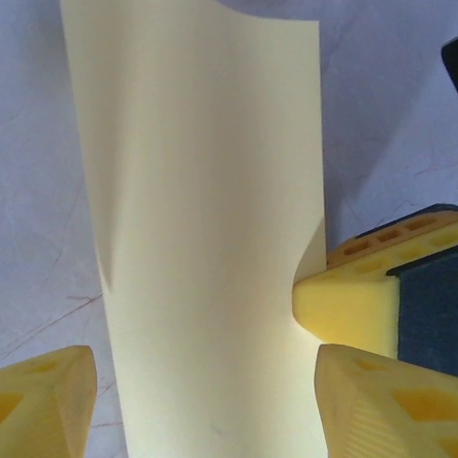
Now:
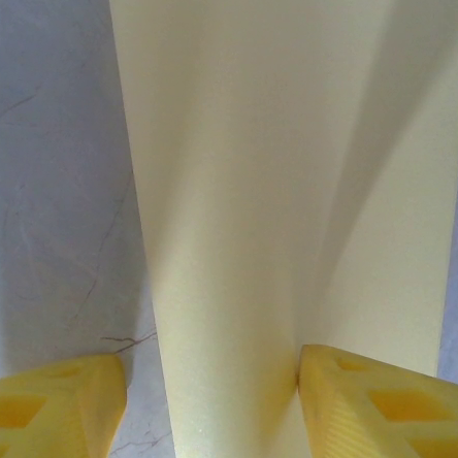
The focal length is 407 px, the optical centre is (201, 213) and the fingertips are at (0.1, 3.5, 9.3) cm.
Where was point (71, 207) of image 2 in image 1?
[44, 195]
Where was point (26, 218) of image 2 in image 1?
[10, 202]
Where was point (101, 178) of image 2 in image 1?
[65, 174]
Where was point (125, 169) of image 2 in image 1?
[81, 168]
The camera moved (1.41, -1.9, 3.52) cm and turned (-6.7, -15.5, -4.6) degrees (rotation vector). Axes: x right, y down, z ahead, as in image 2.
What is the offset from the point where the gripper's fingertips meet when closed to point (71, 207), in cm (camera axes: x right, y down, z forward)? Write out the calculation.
Same point in image 1: (44, 195)
Lens distortion: small
Corrected for the turn = (44, 195) rotated by (6.7, 15.5, 4.6) degrees = (164, 142)
Parallax in x = 164 - 71 = 93 px
Pixels from centre = 164 - 201 = -37 px
Depth = (focal length × move right - pixels from centre × move ahead) / parallax = (407 × 1.41 - (-37) × 3.52) / 93 = (573.87 - (-130.24)) / 93 = 704.11 / 93 = 7.6 cm
Right of the camera = (x - centre x) × depth / focal length = (71 - 201) × 7.6 / 407 = -2.4 cm
Down from the camera = (y - centre y) × depth / focal length = (207 - 213) × 7.6 / 407 = -0.1 cm
Offset = (right, down, depth) - fingertips = (-2.4, -0.1, 7.6) - (0.1, 3.5, 9.3) = (-2.5, -3.6, -1.7) cm
Would the fingertips close on that exact spot? no
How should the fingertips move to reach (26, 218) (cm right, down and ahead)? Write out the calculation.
Same point in image 1: (10, 202)
Lens distortion: small
Corrected for the turn = (10, 202) rotated by (6.7, 15.5, 4.6) degrees = (134, 147)
Parallax in x = 134 - 26 = 108 px
Pixels from centre = 134 - 201 = -67 px
Depth = (focal length × move right - pixels from centre × move ahead) / parallax = (407 × 1.41 - (-67) × 3.52) / 108 = (573.87 - (-235.84)) / 108 = 809.71 / 108 = 7.5 cm
Right of the camera = (x - centre x) × depth / focal length = (26 - 201) × 7.5 / 407 = -3.2 cm
Down from the camera = (y - centre y) × depth / focal length = (218 - 213) × 7.5 / 407 = 0.1 cm
Offset = (right, down, depth) - fingertips = (-3.2, 0.1, 7.5) - (0.1, 3.5, 9.3) = (-3.3, -3.4, -1.8) cm
Would the fingertips close on that exact spot? no
